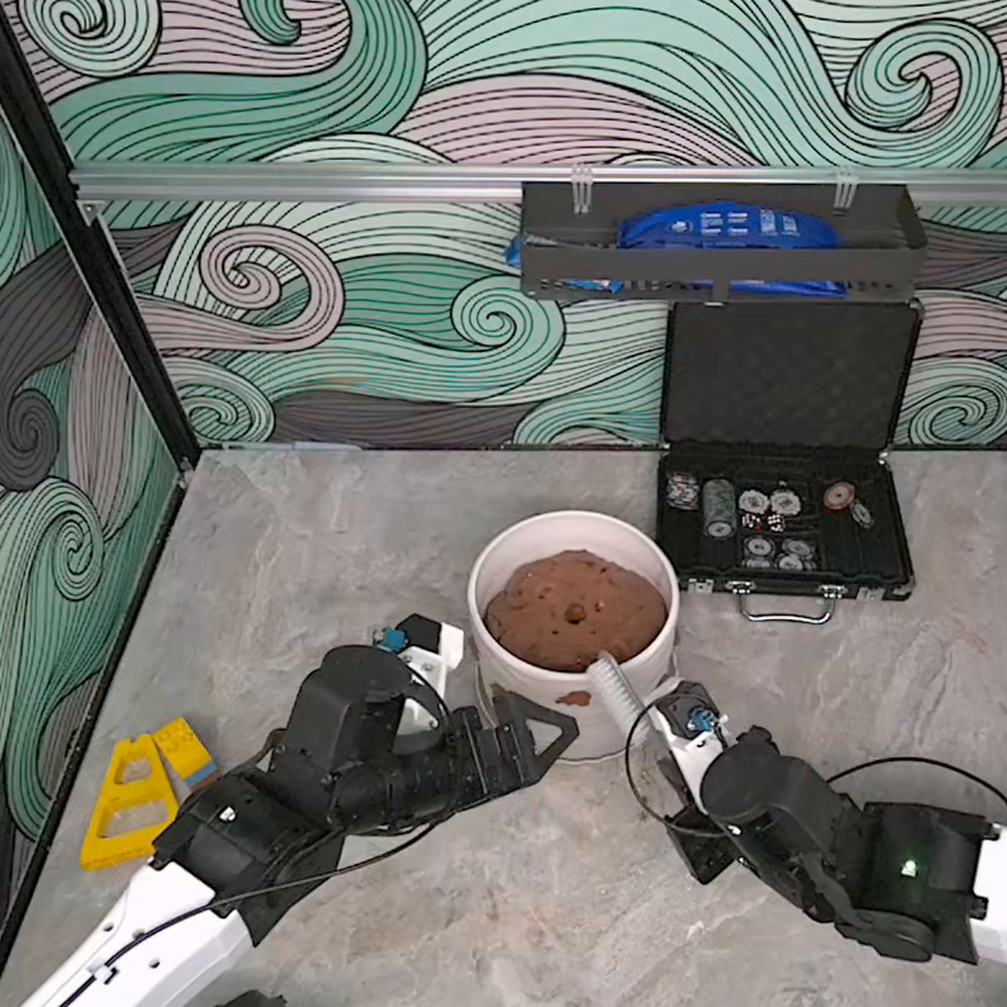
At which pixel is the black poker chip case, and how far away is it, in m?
(777, 481), 1.185 m
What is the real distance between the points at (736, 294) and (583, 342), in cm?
29.7
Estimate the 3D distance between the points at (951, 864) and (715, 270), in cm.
60.1
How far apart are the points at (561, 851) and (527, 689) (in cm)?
17.5
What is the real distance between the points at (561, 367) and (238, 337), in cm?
40.3
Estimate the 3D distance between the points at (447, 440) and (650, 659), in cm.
55.0
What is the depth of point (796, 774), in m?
0.545
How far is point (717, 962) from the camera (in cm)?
82.5
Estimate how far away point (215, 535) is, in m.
1.144
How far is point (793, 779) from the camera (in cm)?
54.3
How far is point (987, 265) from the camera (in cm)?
107.0
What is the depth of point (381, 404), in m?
1.218
